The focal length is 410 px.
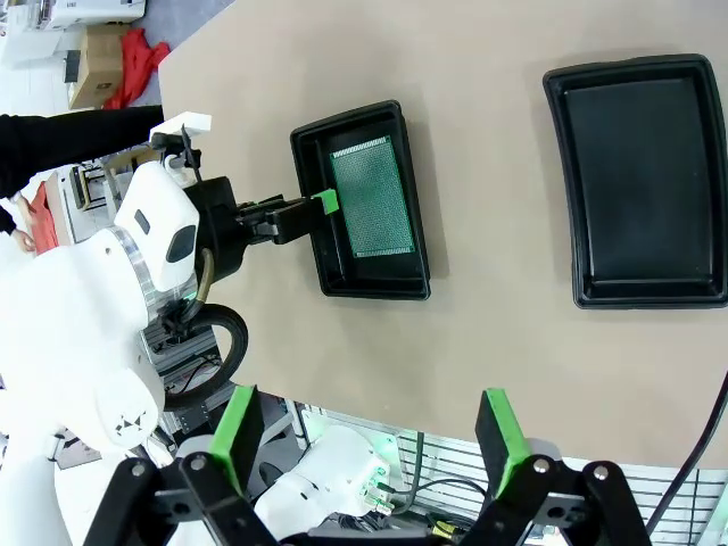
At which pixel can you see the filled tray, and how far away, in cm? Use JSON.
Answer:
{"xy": [378, 203], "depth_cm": 41.5}

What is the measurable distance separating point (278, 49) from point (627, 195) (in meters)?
0.41

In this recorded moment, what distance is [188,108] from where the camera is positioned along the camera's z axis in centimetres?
55.3

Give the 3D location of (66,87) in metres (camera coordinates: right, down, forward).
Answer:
(-2.211, -1.464, 2.193)

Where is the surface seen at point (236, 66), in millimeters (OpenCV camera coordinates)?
(-169, -289, 471)

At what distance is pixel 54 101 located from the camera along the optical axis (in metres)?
2.21

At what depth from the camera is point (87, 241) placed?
25.7 centimetres

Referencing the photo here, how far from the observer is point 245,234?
345 millimetres

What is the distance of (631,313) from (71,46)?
3408mm

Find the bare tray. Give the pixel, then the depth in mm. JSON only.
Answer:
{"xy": [637, 183], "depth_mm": 268}

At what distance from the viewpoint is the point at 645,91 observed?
238mm

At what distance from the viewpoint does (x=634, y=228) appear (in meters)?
0.28

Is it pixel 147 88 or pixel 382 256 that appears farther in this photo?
pixel 147 88

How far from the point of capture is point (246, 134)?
0.50 m

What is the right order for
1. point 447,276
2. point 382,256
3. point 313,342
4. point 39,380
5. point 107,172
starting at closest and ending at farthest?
1. point 39,380
2. point 447,276
3. point 382,256
4. point 313,342
5. point 107,172

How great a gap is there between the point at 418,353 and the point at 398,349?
25 mm

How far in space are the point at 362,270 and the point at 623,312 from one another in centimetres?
27.8

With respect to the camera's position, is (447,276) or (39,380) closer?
(39,380)

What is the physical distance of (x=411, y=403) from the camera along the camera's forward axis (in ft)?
1.57
